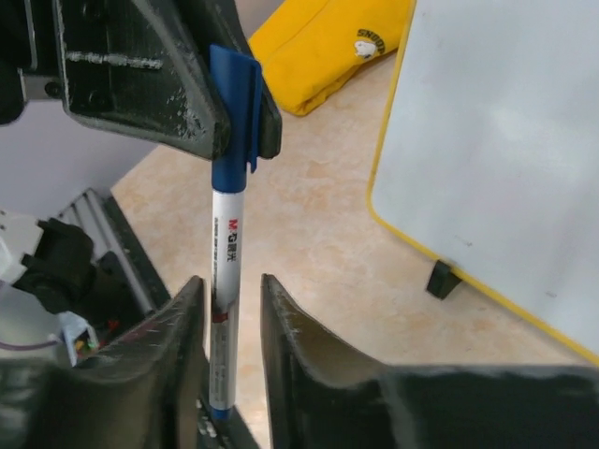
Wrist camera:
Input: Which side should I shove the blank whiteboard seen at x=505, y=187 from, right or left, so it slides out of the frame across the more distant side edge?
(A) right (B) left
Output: A
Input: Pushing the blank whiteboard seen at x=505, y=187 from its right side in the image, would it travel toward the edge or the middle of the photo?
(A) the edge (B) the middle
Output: B
